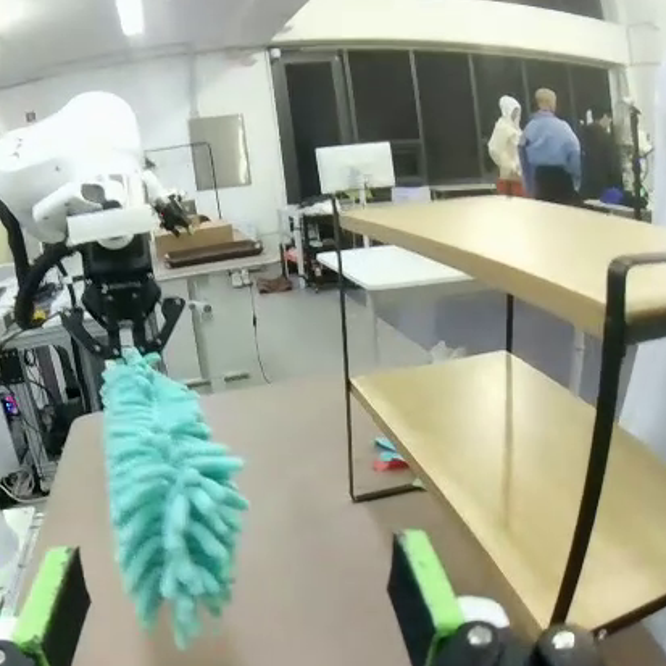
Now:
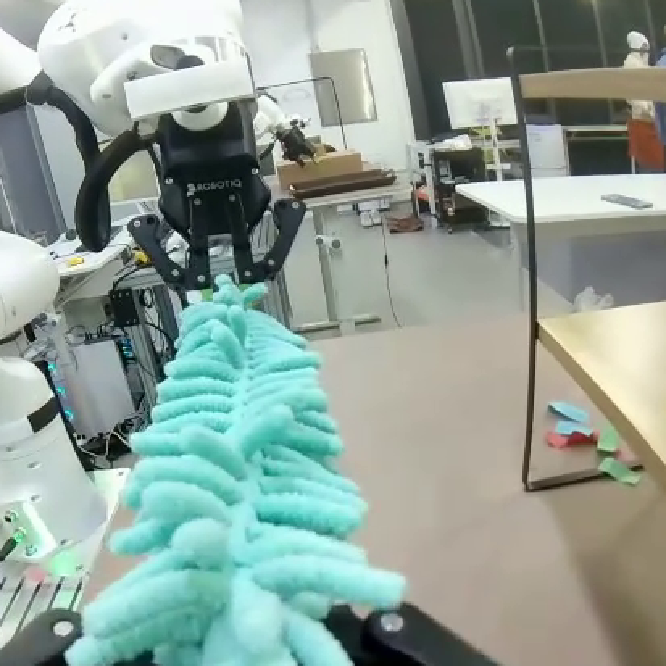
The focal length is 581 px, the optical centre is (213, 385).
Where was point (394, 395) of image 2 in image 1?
[252, 439]
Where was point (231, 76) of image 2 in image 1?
[139, 216]
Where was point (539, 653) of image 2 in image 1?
[362, 608]
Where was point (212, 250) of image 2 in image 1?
[120, 332]
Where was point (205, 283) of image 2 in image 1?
[118, 354]
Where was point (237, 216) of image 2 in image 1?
[137, 308]
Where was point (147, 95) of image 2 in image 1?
[83, 229]
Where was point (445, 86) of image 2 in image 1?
[318, 151]
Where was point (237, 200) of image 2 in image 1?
[138, 297]
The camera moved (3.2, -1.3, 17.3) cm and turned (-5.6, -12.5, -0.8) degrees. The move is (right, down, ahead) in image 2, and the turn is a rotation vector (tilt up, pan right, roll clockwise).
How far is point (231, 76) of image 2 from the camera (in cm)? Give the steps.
Match in image 1: (139, 216)
Lens distortion: too large to triangulate
Depth ≈ 31.9 cm
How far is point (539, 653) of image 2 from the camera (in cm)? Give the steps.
Match in image 1: (362, 608)
Lens distortion: too large to triangulate
Depth ≈ 31.6 cm
